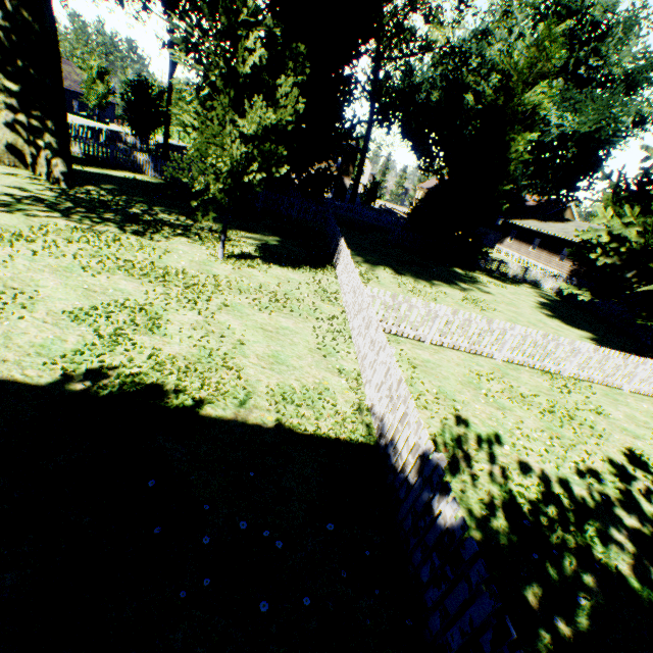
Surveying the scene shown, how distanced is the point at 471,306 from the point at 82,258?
1525cm

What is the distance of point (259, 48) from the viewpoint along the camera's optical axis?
8.71 meters

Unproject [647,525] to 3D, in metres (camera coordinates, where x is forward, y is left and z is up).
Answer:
(5.66, -5.56, -3.46)

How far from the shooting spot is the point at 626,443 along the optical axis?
8055 mm

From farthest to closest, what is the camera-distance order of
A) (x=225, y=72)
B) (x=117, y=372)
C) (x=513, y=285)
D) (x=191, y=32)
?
(x=513, y=285) > (x=225, y=72) > (x=191, y=32) > (x=117, y=372)

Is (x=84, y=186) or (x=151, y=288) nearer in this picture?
(x=151, y=288)

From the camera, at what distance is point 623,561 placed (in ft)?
15.9

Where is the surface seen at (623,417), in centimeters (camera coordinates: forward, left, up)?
(934, -850, -261)

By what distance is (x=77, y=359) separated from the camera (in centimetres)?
535

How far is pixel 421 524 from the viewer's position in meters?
3.71

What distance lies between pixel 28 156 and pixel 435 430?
19.8 meters

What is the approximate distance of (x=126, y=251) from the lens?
32.2 feet

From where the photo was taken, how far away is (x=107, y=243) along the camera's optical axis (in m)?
9.81

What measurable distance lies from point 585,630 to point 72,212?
16692 mm

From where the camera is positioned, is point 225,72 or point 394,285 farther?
point 394,285

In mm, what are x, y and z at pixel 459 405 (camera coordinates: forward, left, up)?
(7422, -3027, -1797)

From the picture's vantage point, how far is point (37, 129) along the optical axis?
14.0 m

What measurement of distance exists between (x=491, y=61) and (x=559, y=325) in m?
35.6

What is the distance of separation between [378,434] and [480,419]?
9.64 feet

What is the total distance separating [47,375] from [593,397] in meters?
13.5

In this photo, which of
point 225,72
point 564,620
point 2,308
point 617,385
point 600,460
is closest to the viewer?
point 564,620

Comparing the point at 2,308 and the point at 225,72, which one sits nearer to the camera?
the point at 2,308

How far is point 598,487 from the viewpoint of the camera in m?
6.22
